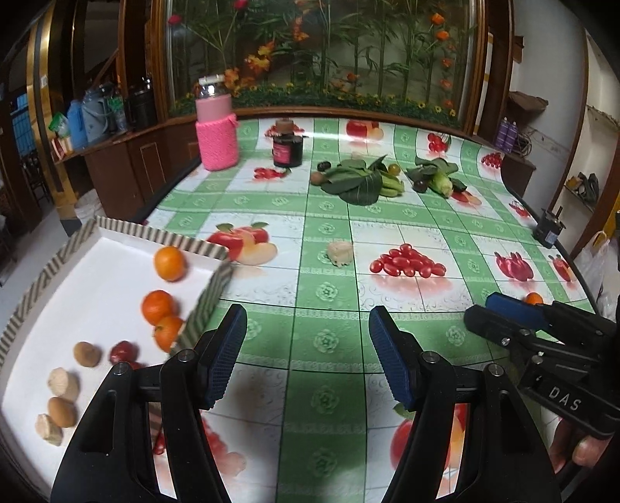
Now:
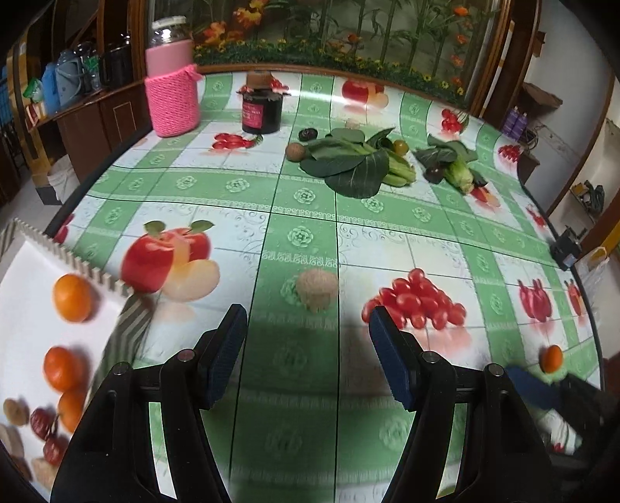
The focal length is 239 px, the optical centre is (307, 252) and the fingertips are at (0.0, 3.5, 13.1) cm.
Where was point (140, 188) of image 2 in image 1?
[204, 204]
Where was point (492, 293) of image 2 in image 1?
[469, 259]
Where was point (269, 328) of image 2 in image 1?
[312, 276]
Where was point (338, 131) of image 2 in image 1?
[346, 161]
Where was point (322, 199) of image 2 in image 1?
[338, 207]
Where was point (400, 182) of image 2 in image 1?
[392, 193]
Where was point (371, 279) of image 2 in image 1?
[375, 250]
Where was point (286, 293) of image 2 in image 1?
[321, 257]
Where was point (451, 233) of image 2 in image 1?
[433, 223]
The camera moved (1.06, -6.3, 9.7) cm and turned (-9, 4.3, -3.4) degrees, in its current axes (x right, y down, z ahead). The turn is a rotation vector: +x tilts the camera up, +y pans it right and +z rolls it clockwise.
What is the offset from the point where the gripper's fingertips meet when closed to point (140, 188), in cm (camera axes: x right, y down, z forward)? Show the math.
Match in image 1: (204, 204)
Lens distortion: too large to triangulate
Depth by eye ~ 21.0 cm
Right of the camera ~ -18.4 cm
Down from the camera ~ -7.1 cm
Offset = (right, down, depth) - fingertips = (-18.4, -7.1, 21.0) - (0.0, 3.5, 13.1) = (-18.4, -10.6, 7.9) cm
Between the fingers? no
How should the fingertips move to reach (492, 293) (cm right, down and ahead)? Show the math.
Match in image 1: (469, 259)
Lens distortion: too large to triangulate
Depth by eye ~ 18.4 cm
Right of the camera ~ 18.5 cm
Down from the camera ~ 4.1 cm
Offset = (right, down, depth) - fingertips = (18.5, 4.1, 18.4) - (0.0, 3.5, 13.1) = (18.5, 0.6, 5.3) cm
Between the fingers? no
